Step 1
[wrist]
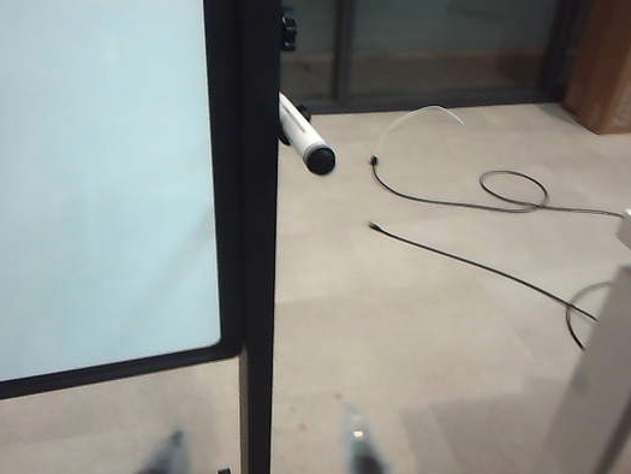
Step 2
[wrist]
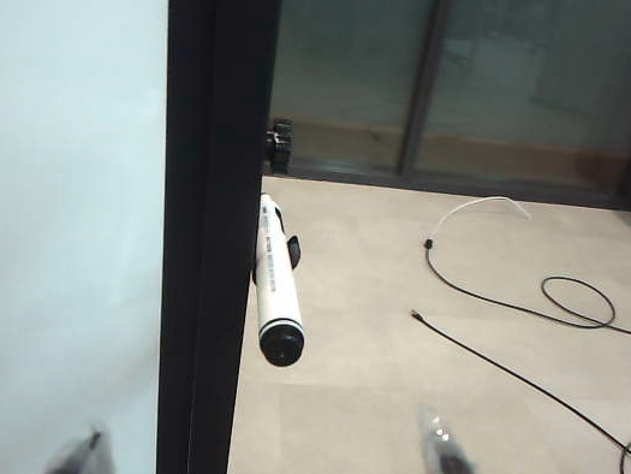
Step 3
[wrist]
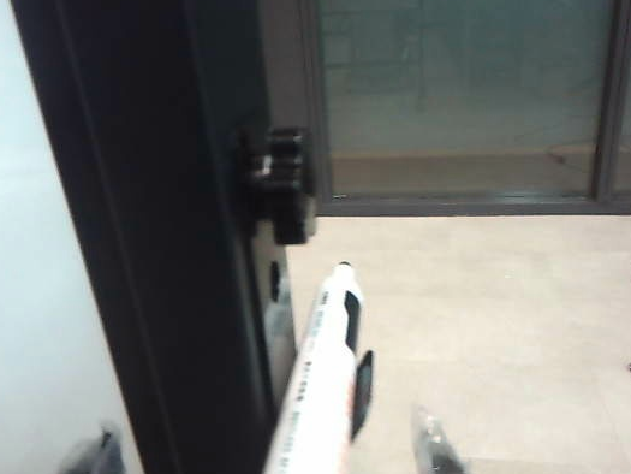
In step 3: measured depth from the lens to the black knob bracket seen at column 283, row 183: 95mm
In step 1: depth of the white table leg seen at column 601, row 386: 464mm
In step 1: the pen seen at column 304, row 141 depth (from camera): 273mm
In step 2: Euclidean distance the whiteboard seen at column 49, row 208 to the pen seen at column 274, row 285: 92mm
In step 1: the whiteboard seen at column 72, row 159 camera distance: 289mm
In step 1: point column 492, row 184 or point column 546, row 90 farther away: Point column 546, row 90
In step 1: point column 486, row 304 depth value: 1434mm
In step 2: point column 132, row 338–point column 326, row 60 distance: 1957mm
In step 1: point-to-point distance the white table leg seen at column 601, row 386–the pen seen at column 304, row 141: 358mm
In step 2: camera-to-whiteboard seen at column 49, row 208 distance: 212mm
